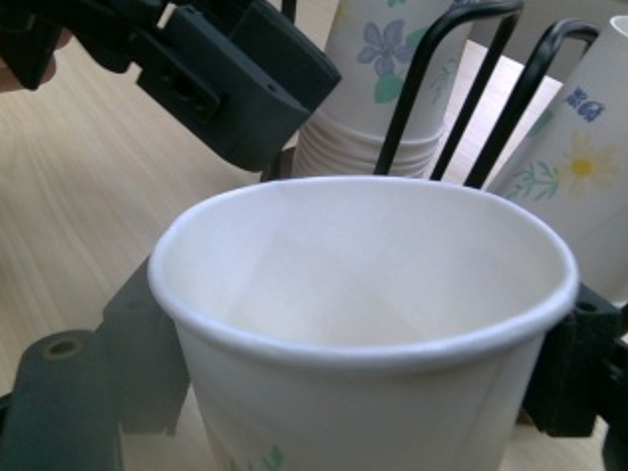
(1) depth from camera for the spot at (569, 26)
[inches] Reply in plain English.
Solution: The range from the camera to the spot at (569, 26) is 5.8 inches.
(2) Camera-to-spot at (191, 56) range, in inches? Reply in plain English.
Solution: The estimated depth of the spot at (191, 56) from the camera is 4.1 inches.
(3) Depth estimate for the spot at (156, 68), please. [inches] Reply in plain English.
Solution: From the lens, the spot at (156, 68) is about 4.1 inches away.
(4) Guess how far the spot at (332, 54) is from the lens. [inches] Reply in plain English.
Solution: The spot at (332, 54) sits 7.6 inches from the camera.
